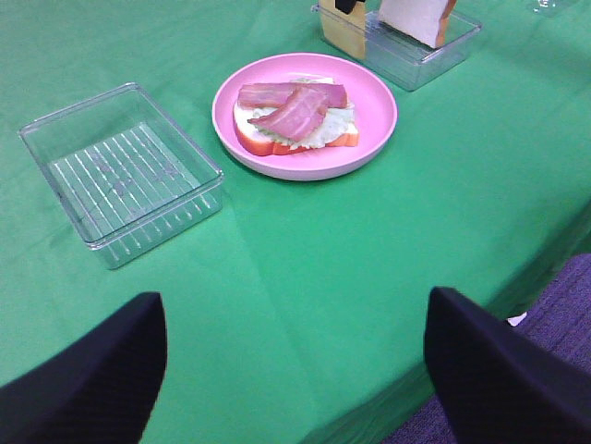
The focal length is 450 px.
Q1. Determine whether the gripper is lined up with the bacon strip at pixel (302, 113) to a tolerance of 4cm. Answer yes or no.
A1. yes

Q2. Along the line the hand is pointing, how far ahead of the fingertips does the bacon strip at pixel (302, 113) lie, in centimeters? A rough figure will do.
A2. 40cm

